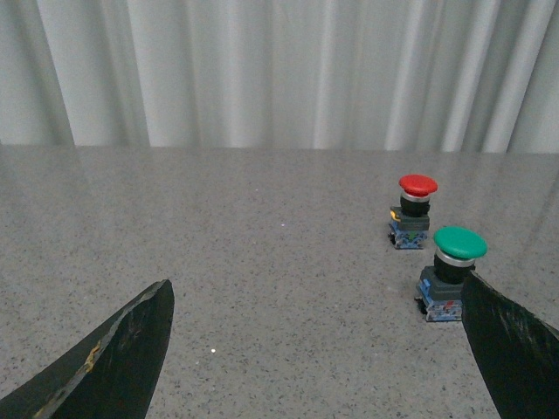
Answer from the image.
How deep is the green button located at [458, 242] relative to the fingertips, in the gripper's pointing direction?
A) 14.7 centimetres B) 7.9 centimetres
Answer:
A)
How deep is the red-capped button located at [417, 185] relative to the fingertips, in the gripper's pointing direction?
A) 45.4 centimetres B) 24.8 centimetres
Answer:
B)
Which side would I find the green button located at [458, 242] on relative to my fingers, left or right?
A) right B) left
Answer:
A)
Lateral shift needed to align the end effector with the red-capped button located at [417, 185]?
A) 13.4 centimetres to the left B) 13.4 centimetres to the right
Answer:
B)
